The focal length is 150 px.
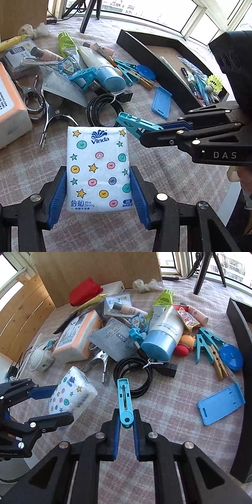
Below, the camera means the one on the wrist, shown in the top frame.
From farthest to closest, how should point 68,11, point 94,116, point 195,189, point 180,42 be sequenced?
point 180,42 → point 68,11 → point 195,189 → point 94,116

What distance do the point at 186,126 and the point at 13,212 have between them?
176 mm

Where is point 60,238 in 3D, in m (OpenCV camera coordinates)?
(-0.063, 0.121, 0.108)

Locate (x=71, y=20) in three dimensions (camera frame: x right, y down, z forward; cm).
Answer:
(-16.2, -35.5, 36.4)

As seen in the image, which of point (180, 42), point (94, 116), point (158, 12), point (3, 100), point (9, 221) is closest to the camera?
point (9, 221)

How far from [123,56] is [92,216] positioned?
1.107ft

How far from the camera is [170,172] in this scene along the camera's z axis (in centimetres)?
21.2

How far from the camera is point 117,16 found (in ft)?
1.65

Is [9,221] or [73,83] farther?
[73,83]

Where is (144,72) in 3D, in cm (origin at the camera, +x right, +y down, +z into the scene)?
(4.4, -11.6, 30.2)

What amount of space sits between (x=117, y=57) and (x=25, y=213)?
0.34m

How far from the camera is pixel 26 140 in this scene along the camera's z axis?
145mm

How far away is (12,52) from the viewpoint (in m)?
0.16

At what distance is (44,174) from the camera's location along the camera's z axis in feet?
0.45

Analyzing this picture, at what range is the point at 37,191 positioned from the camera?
0.404 ft

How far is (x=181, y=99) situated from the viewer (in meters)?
0.30

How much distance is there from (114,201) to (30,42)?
279mm

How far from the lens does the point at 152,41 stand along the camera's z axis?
43.3cm

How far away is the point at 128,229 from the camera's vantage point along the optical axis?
5.68 inches

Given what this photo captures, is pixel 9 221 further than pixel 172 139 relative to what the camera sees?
No

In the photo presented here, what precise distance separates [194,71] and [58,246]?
59.7 cm

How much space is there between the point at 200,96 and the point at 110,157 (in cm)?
35.1
